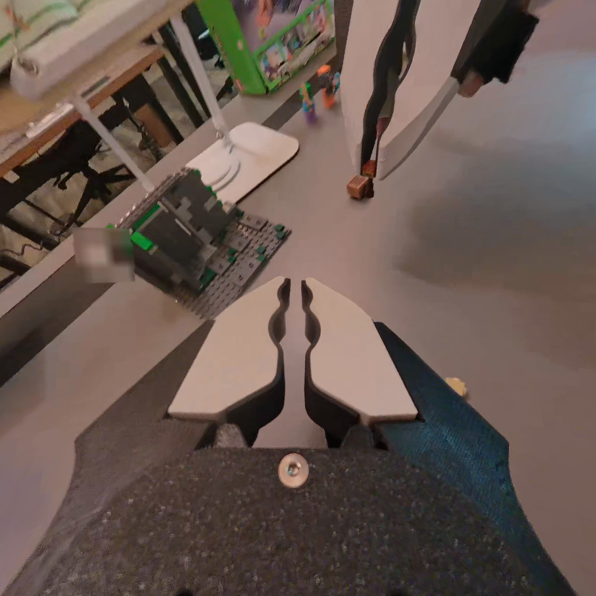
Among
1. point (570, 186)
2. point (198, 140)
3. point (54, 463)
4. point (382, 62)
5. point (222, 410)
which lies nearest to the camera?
point (222, 410)

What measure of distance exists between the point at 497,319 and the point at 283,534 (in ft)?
0.607

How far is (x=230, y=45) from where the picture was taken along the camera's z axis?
1.339 feet

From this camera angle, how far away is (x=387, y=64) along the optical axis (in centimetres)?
14.1

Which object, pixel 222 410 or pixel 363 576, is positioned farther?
pixel 222 410

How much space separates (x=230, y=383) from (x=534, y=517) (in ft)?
0.536

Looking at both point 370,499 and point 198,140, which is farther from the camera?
point 198,140

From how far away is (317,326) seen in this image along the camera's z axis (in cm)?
9.4

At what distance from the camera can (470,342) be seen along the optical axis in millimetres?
164

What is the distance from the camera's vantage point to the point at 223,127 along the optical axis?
0.370m

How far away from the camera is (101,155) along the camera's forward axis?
8.844ft

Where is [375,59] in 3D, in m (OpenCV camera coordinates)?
(0.041, -0.127, 0.133)

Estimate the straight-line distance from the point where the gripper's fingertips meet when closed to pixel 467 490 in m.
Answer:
0.111

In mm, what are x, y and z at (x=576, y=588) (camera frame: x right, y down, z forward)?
(119, 125, 107)

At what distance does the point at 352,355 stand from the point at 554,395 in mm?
143

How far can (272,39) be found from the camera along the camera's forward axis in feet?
1.326

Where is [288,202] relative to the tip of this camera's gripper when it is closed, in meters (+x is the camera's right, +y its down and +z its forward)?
(-0.010, -0.101, 0.145)

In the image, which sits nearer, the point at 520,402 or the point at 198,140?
the point at 520,402

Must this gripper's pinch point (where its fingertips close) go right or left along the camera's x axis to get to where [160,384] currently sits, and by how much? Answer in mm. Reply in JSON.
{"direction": "left", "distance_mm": 37}

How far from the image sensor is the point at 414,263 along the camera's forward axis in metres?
0.204

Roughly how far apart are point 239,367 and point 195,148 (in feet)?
1.576

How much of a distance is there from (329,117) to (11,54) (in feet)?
1.020

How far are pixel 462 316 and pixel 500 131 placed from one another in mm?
204

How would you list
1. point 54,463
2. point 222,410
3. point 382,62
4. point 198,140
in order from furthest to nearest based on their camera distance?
point 198,140 → point 54,463 → point 382,62 → point 222,410

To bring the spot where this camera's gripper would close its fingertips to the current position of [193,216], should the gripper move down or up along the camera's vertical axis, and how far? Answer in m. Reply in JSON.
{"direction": "up", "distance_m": 0.075}

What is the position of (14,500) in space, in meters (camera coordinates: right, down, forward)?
(-0.238, 0.170, 0.210)

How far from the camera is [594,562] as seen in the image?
0.357ft
